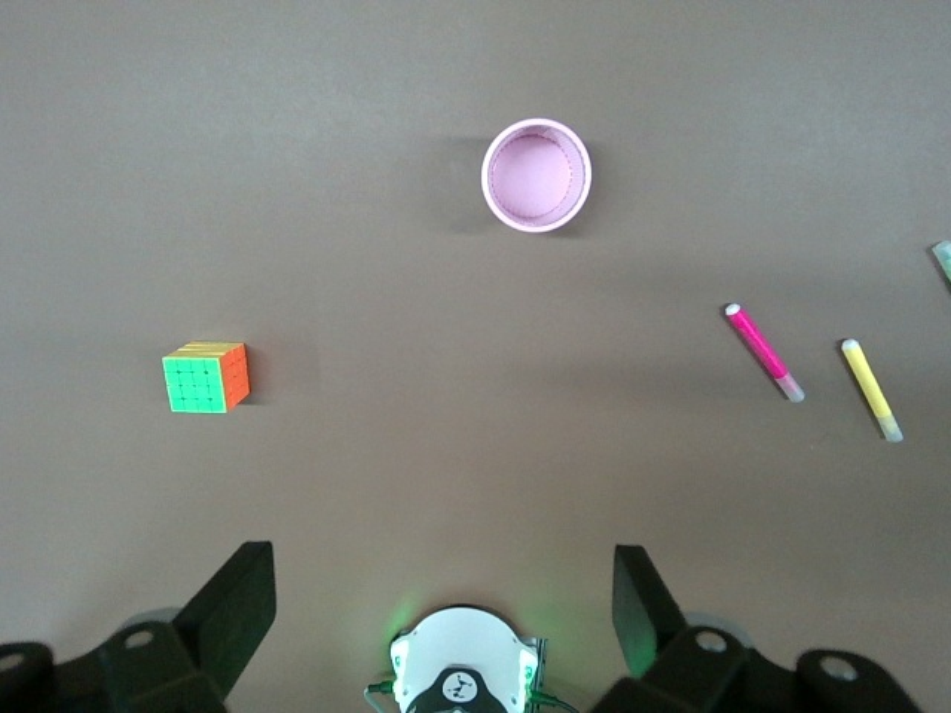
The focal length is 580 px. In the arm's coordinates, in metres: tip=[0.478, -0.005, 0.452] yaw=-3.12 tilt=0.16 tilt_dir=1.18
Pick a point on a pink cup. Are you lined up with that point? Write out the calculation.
Pink cup: at (491, 177)
Where the gripper would land: (497, 319)
Gap right in the image ≈ -0.002 m
Gap up in the image ≈ 0.139 m
Image right, in the arm's axes = (cos(yaw), sin(yaw)) = (cos(-3.12), sin(-3.12)) = (-1.000, -0.022)
Image up, in the arm's axes = (-sin(yaw), cos(yaw)) = (0.022, -1.000)
Move = gap right · image right + gap up · image up = -0.002 · (-1.000, -0.022) + 0.139 · (0.022, -1.000) = (0.005, -0.139) m
Target = tip + move = (0.478, -0.005) + (0.005, -0.139) = (0.483, -0.144) m
Distance to move = √(0.005² + (-0.139)²) = 0.139 m
Lined up (within 0.02 m)? 0.139 ≥ 0.02, so no
